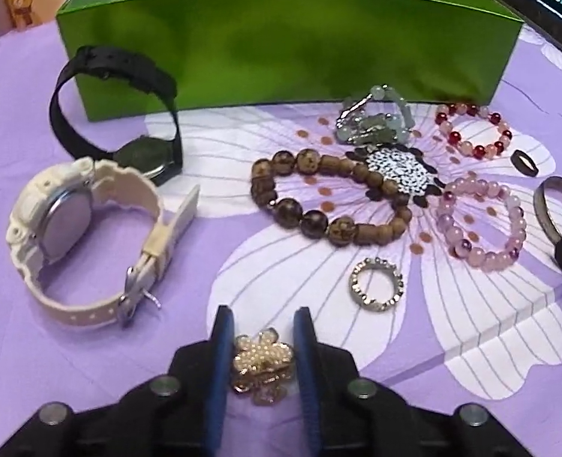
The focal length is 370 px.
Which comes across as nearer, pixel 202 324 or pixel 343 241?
pixel 202 324

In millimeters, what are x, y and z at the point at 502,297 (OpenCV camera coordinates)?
(100, 31, 142)

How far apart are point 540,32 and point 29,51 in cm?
281.8

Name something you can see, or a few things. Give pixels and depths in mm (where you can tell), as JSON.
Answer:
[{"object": "white watch", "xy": [82, 239], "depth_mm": 144}, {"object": "open green box", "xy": [286, 47], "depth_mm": 178}, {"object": "black watch", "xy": [118, 113], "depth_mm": 189}, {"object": "brown bead bracelet", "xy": [346, 230]}, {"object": "gold pearl brooch", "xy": [262, 370], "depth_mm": 110}, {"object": "small sparkly ring", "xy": [356, 284]}]

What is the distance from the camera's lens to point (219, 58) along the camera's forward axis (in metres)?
0.176

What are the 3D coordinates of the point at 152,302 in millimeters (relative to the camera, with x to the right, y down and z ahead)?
(-49, 28, 132)

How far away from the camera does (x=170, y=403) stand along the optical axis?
0.074 meters

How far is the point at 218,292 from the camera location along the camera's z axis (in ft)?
0.449

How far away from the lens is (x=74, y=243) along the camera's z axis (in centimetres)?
13.9

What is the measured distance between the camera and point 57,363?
11.2 cm

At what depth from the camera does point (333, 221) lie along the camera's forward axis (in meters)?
0.151

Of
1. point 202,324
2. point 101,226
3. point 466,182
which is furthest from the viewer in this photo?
point 466,182

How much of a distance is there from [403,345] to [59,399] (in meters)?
0.129

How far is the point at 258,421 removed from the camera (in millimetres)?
110

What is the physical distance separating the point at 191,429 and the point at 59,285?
0.097 meters

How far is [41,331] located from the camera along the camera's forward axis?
0.388 feet

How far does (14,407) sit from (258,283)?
0.110 metres

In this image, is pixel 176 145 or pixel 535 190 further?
pixel 535 190
